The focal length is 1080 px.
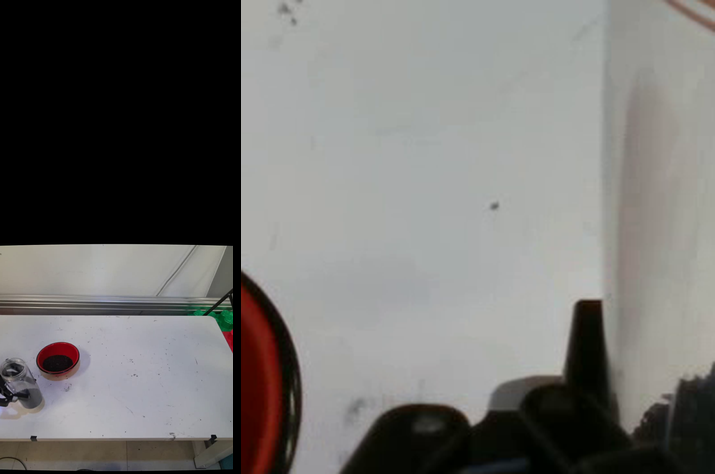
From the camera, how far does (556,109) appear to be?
1.427 feet

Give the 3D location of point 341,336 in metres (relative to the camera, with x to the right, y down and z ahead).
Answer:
(-0.044, 0.032, 0.359)

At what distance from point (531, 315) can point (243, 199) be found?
4.70 inches

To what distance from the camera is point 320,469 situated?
0.324 m

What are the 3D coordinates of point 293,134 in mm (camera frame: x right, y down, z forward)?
(-72, -40, 429)

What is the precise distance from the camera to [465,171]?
41.2cm

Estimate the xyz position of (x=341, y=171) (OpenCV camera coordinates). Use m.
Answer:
(-0.051, -0.025, 0.413)

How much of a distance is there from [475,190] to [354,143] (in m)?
0.054

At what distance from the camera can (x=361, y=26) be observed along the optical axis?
0.484 m

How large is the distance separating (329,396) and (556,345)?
0.239 feet

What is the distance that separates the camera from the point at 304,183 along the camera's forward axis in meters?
0.410

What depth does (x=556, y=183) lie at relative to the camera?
405mm

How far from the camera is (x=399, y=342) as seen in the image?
0.356m

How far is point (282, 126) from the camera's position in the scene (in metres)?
0.433

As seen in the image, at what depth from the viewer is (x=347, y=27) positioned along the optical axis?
0.483 m
